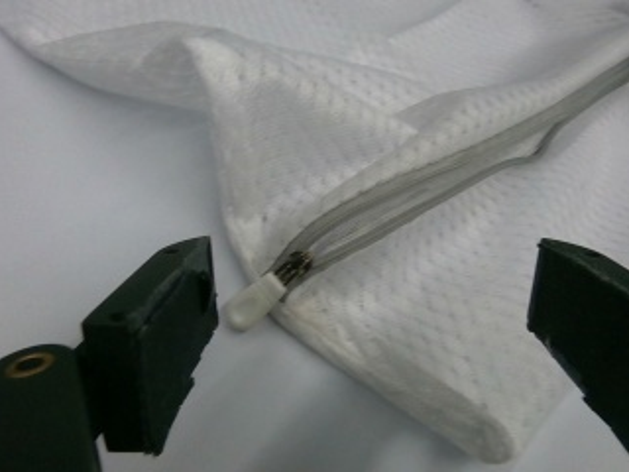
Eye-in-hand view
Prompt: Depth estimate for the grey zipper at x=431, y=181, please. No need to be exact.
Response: 6 in.

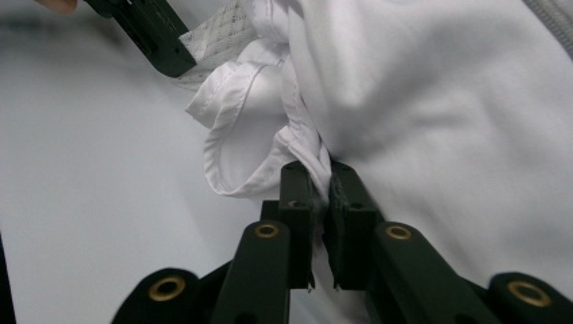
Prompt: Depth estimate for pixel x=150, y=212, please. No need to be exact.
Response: 6 in.

